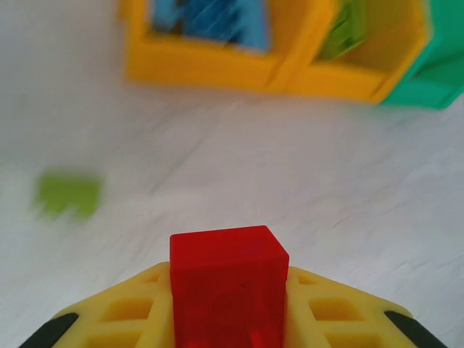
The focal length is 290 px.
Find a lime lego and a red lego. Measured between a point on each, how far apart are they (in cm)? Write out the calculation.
Lime lego: at (69, 194), depth: about 17.9 cm
Red lego: at (228, 280), depth: about 7.3 cm
Offset in the image plane: about 10.1 cm
Depth offset = 17.9 - 7.3 = 10.6 cm
Distance = sqrt(offset in the image plane^2 + depth offset^2) = sqrt(10.1^2 + 10.6^2) = 14.6 cm
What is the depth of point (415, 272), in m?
0.338
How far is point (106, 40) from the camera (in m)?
0.196
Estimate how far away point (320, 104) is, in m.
0.284
